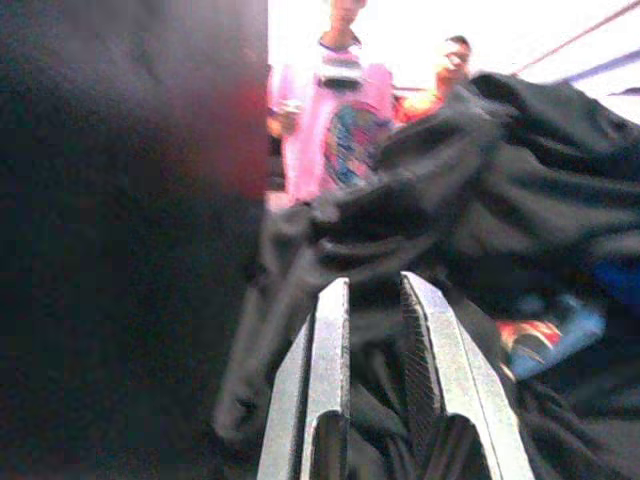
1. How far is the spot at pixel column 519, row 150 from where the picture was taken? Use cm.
20.9
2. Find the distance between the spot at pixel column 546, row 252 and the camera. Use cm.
19.1
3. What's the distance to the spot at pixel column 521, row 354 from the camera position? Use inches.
7.7
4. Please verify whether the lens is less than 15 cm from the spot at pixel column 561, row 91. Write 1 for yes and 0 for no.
0
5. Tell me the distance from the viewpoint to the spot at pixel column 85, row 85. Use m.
0.091
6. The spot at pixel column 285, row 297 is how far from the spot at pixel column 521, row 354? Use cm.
12.4
